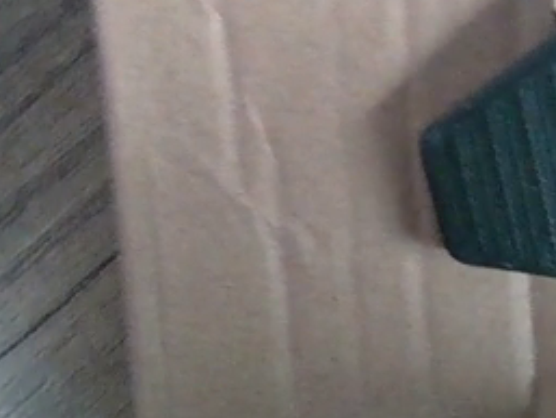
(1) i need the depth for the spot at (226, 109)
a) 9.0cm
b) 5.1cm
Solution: a)
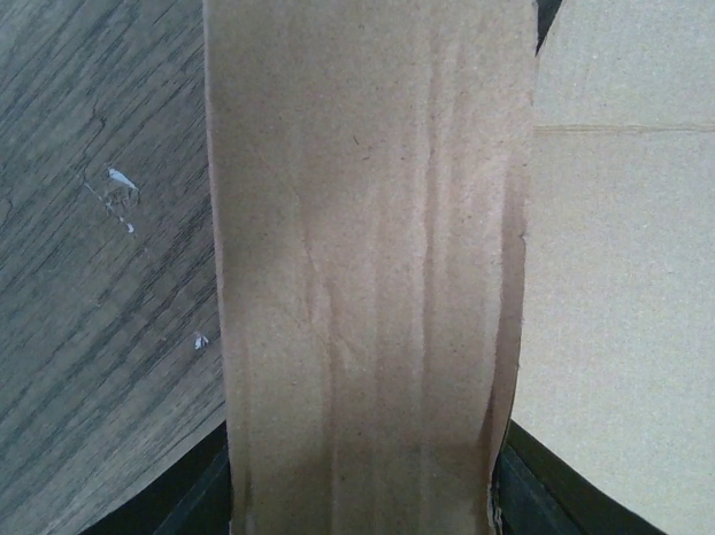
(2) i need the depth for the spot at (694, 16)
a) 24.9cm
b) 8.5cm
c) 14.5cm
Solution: c)
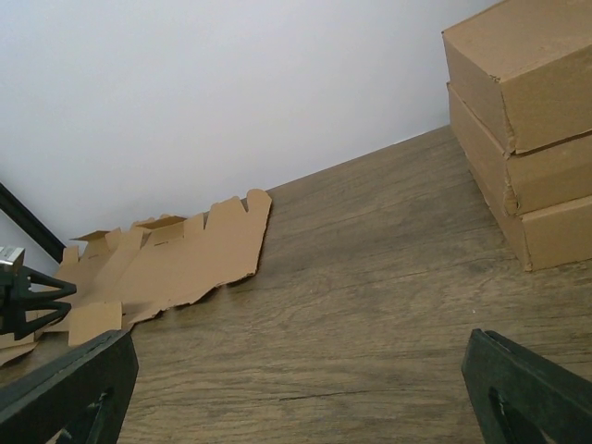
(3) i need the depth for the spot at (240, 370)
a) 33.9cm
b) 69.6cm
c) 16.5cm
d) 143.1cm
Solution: a)
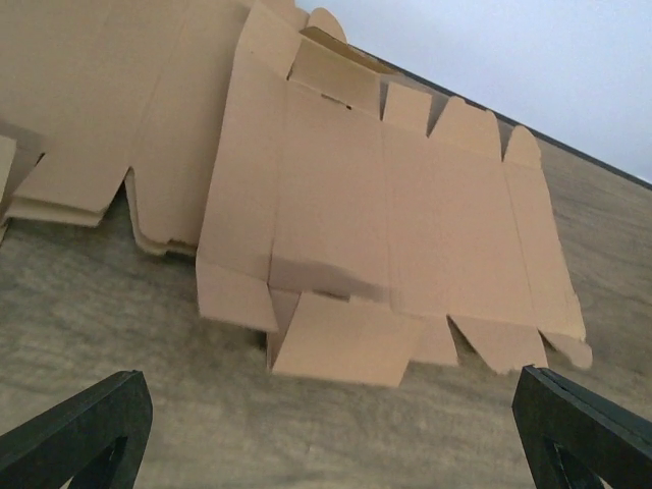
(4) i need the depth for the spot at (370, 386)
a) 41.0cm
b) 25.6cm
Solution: b)
